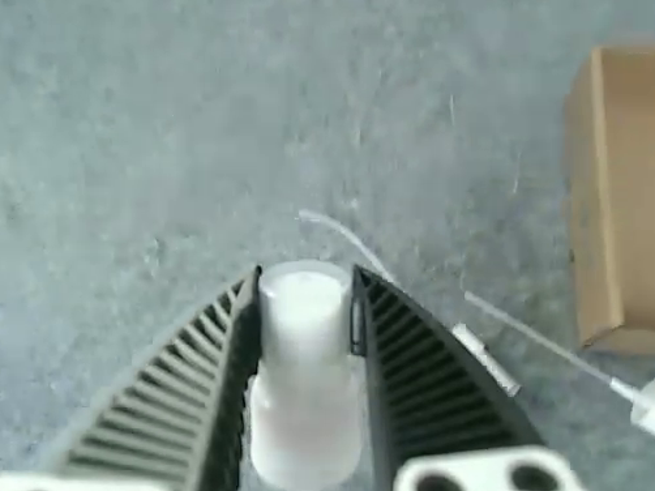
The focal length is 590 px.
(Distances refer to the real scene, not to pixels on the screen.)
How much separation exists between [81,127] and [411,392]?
1.180ft

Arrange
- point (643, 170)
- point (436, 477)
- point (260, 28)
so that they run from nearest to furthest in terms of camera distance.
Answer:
point (436, 477) → point (643, 170) → point (260, 28)

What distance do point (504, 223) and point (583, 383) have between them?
92mm

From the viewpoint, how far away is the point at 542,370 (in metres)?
0.298

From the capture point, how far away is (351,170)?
35.6 centimetres

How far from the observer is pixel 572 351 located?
0.300 m

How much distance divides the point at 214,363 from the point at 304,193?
25.4 cm

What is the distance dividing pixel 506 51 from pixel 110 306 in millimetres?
292

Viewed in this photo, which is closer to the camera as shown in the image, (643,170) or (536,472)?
(536,472)

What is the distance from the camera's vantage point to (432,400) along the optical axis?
0.096 metres

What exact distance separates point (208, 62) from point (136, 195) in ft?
0.354

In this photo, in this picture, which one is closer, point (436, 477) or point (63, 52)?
point (436, 477)

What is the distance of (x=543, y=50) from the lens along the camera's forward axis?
376 millimetres

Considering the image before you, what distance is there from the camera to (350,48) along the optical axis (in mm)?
395

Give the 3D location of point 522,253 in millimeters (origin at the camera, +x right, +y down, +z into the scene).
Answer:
(107, 5, 321)

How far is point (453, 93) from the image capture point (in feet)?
1.214

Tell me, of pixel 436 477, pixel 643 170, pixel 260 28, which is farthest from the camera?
pixel 260 28

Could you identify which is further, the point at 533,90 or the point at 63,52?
the point at 63,52

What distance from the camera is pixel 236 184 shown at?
36.1cm

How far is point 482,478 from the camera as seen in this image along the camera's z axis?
0.075 metres

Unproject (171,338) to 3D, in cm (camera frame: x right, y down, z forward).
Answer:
(-2.8, 1.7, 10.8)

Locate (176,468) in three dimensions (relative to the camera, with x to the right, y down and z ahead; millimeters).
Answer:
(-20, 30, 82)

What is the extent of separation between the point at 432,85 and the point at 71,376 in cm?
27.4
